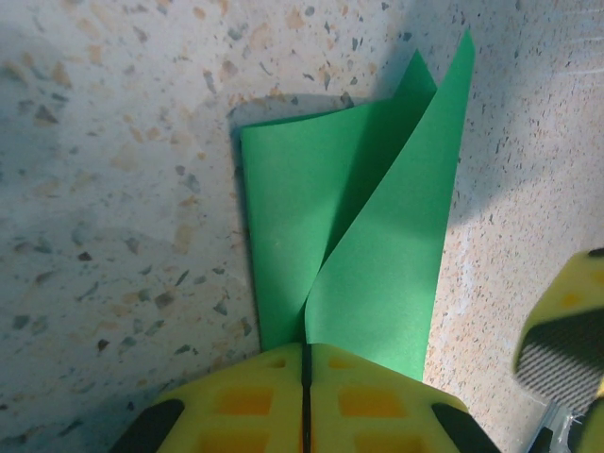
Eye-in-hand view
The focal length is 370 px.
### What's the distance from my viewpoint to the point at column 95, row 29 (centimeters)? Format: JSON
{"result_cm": 5.0}

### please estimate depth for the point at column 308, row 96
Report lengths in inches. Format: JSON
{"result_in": 3.1}

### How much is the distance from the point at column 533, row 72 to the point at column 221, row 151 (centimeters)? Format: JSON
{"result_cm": 16.1}

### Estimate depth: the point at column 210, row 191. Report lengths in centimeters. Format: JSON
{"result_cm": 6.7}

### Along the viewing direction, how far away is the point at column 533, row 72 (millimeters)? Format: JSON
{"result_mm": 162}

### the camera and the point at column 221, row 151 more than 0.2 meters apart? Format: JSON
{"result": false}

